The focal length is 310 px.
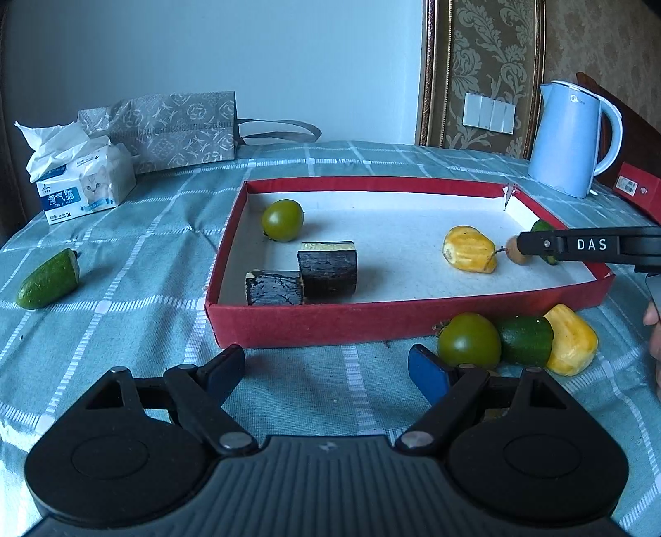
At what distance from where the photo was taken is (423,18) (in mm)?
516

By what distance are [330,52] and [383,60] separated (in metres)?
0.133

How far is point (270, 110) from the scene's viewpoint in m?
0.669

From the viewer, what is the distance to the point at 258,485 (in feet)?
0.151

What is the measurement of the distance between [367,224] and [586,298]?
8.33 inches

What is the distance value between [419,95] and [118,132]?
0.647 meters

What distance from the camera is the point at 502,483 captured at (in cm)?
4.2

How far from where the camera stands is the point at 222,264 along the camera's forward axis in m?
0.187

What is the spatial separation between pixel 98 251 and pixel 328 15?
701mm

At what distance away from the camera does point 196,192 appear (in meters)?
0.363

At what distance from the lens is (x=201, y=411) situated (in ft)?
0.229

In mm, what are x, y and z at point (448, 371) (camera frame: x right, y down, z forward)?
(42, 34, 100)

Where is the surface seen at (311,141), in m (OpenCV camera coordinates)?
(-0.033, -0.279, 0.604)

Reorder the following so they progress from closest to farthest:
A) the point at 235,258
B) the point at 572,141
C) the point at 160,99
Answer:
the point at 235,258
the point at 160,99
the point at 572,141

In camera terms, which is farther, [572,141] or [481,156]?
[481,156]

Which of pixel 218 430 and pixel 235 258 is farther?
pixel 235 258

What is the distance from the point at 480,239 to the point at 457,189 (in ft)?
0.402

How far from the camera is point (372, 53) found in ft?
1.997

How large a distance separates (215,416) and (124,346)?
0.445ft

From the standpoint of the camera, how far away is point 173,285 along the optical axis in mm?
210

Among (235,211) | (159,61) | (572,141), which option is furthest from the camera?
(159,61)

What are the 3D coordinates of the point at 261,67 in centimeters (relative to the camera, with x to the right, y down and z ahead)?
(-15.7, -49.5, 60.3)

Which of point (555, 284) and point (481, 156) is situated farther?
point (481, 156)
